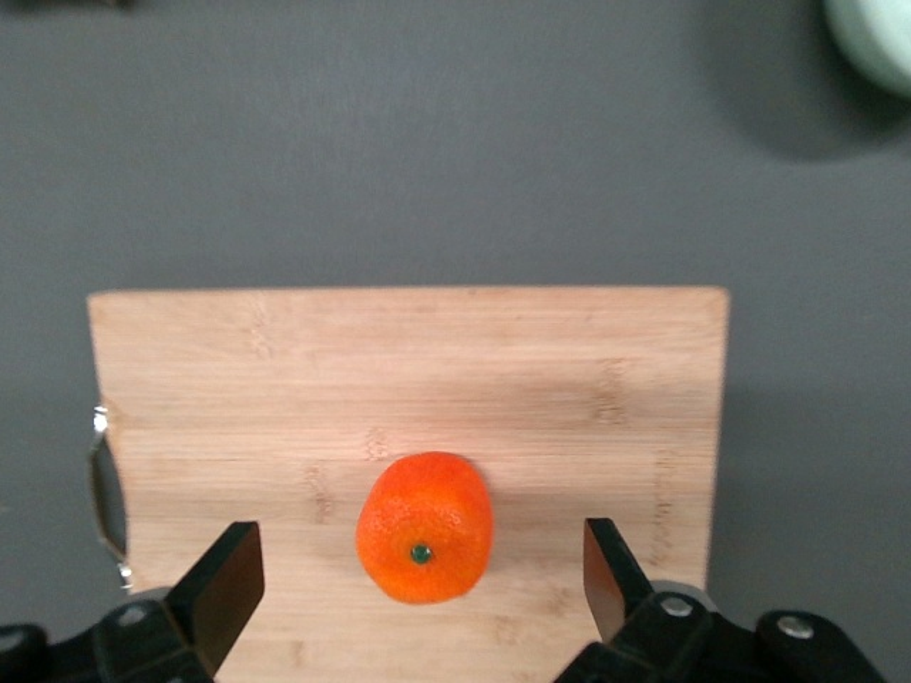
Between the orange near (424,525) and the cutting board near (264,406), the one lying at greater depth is the cutting board.
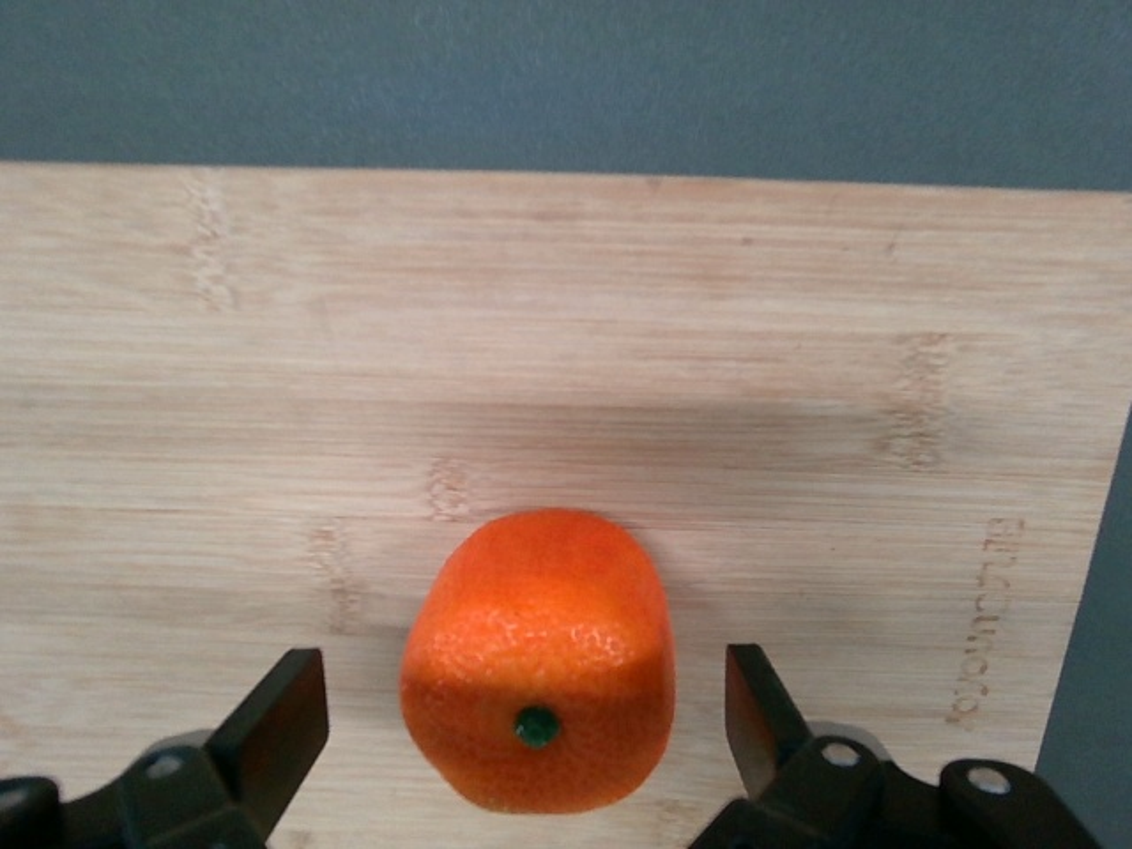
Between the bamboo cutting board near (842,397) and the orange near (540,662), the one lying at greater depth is the bamboo cutting board.
